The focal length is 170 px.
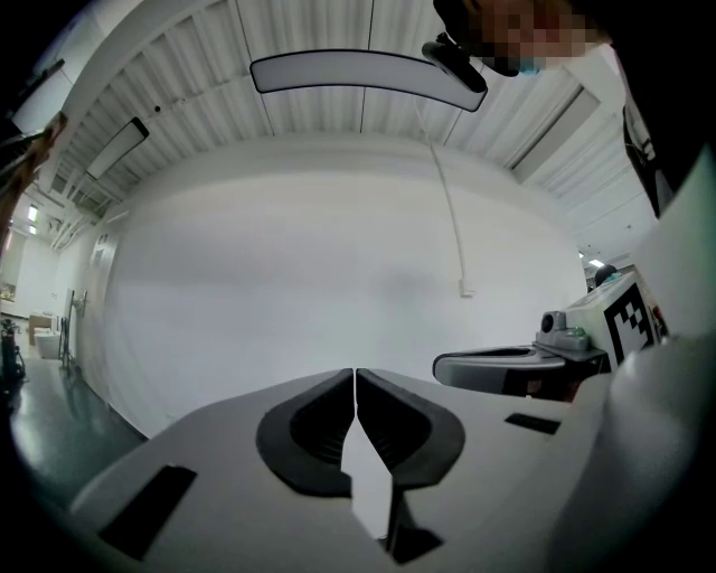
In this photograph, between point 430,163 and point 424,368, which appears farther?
point 430,163

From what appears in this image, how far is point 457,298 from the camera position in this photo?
81.0 centimetres

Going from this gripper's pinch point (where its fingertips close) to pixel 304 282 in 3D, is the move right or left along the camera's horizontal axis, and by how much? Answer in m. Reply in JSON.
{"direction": "left", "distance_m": 0.257}

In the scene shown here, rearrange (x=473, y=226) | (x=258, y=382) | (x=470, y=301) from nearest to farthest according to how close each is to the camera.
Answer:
(x=258, y=382), (x=470, y=301), (x=473, y=226)

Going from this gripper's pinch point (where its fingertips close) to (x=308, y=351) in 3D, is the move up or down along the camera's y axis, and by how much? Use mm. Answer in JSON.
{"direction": "down", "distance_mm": 247}

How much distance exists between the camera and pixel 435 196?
3.114ft

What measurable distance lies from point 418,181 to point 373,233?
0.531 meters

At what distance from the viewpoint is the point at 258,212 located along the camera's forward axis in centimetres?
86.9

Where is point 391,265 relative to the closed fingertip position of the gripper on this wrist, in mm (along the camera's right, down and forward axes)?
(164, -156, 719)

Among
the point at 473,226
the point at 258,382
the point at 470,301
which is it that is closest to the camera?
the point at 258,382

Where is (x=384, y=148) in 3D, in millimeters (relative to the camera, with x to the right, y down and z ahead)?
(204, -1018, 1032)

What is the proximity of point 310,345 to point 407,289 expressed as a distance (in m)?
0.532

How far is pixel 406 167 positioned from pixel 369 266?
79.5 cm

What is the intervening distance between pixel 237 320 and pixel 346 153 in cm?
124.3

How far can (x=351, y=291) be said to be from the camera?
2.596 ft

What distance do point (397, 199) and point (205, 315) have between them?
1.276 meters

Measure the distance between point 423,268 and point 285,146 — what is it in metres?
1.324

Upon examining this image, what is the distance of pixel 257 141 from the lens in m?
1.025

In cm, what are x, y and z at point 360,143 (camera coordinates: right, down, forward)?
(3.1, -105.8, 103.3)

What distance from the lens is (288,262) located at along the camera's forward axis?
809mm

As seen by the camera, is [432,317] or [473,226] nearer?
[432,317]

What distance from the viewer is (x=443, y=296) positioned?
808 mm

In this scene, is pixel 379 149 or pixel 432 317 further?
pixel 379 149

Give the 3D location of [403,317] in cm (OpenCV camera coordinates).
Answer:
(22.1, 14.8, 77.6)

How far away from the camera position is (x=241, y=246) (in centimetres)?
81.9

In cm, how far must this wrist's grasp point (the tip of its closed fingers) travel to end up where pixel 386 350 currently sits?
68.7

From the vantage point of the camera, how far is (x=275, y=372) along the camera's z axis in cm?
69.6
